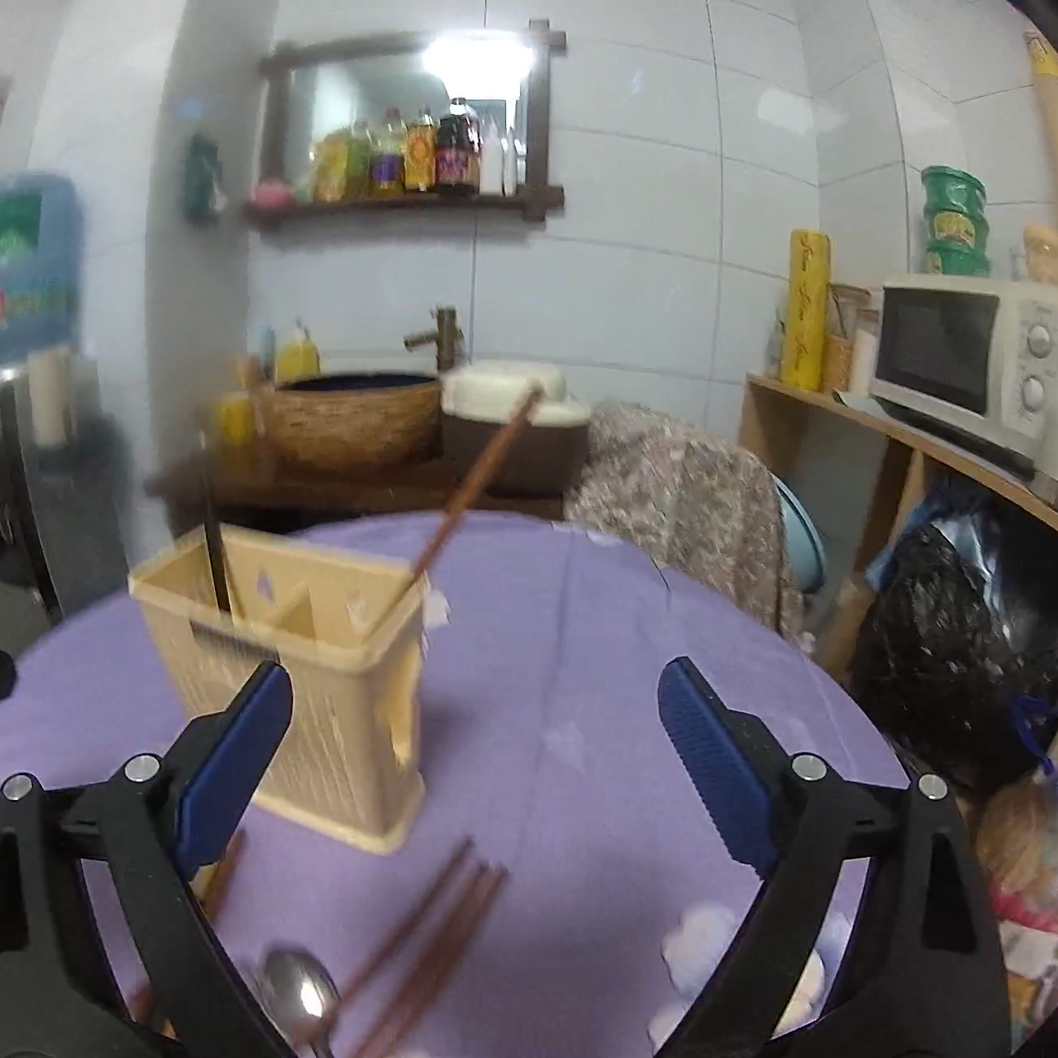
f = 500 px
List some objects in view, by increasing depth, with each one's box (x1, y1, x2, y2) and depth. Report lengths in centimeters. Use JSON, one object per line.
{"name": "beige plastic utensil holder", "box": [129, 526, 428, 854], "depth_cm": 20.7}
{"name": "brown wooden chopstick", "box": [370, 383, 544, 632], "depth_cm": 21.6}
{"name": "brown wicker basket", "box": [265, 374, 440, 471], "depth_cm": 78.1}
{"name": "dark glass bottle", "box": [435, 98, 479, 195], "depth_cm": 83.2}
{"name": "yellow cylindrical box", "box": [780, 230, 831, 391], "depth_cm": 85.6}
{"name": "yellow soap bottle", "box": [274, 321, 321, 385], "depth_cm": 109.1}

